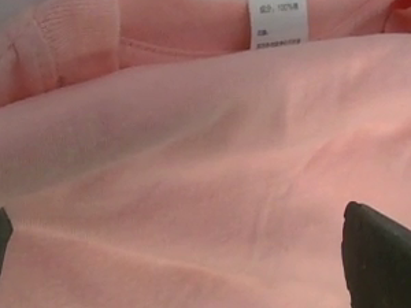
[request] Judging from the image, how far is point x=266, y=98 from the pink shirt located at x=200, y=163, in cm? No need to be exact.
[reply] Approximately 3 cm.
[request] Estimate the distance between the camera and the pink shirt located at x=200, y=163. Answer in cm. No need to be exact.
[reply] Approximately 17 cm.
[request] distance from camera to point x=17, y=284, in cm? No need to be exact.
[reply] Approximately 15 cm.
